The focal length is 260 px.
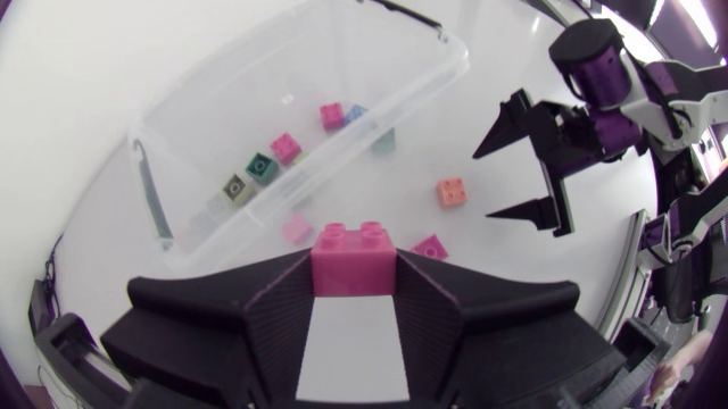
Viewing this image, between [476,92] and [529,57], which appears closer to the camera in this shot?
[476,92]

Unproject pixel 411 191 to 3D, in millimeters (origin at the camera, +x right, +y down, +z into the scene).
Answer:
(73, 8, 318)

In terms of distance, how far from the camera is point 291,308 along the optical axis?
0.067m

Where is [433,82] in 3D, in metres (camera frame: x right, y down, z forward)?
(0.057, -0.073, 0.166)

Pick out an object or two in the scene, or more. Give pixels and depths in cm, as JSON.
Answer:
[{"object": "pink-red brick", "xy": [354, 243], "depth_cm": 10.0}, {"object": "container", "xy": [160, 216], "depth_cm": 15.4}]

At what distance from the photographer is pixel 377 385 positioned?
0.228 meters

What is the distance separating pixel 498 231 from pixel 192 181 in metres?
0.448

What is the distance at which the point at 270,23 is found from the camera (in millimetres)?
224

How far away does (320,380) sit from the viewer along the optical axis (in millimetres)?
234

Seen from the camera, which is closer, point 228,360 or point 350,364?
point 228,360

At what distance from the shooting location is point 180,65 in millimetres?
425

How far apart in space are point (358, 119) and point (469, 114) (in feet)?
0.930

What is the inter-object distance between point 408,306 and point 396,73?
0.404 metres

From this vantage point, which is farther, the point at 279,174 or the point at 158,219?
the point at 279,174

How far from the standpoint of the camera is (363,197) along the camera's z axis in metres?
0.320

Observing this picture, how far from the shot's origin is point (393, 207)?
31.2 centimetres

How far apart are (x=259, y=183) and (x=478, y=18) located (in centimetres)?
61.5

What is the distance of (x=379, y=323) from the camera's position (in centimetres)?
25.9
